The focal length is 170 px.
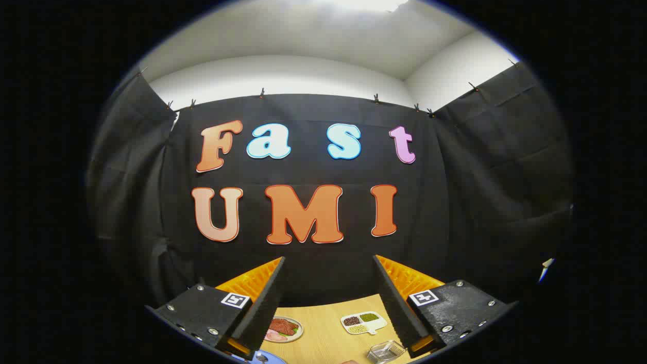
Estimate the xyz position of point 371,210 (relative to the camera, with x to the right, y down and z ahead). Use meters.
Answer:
(0.236, 0.157, 0.796)

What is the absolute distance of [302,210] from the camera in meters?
0.757

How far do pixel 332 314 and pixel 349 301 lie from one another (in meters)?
0.145

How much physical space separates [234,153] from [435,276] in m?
1.473

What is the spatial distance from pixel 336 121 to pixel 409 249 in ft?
3.002

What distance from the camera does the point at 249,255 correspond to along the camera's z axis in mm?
689

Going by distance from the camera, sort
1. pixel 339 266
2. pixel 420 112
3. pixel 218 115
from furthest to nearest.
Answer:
pixel 420 112
pixel 218 115
pixel 339 266

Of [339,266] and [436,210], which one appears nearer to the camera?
[339,266]

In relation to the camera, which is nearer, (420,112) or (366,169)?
(366,169)

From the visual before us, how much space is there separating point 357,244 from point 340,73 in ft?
6.613

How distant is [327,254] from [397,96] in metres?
2.097

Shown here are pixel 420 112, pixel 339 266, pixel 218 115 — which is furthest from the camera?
pixel 420 112

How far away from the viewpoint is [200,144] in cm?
76.7

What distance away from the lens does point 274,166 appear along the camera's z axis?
0.789 m

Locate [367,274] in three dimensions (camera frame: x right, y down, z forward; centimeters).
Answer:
(22.3, 54.1, 72.7)

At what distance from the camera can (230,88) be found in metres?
1.216

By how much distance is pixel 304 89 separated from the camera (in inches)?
55.95

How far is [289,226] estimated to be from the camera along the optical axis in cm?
74.0

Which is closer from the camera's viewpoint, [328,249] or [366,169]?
[328,249]

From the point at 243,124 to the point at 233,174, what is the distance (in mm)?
327

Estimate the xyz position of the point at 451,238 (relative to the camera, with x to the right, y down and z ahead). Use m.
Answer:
(0.798, 0.400, 0.773)

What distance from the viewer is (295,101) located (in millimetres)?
894

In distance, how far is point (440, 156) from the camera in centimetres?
92.5
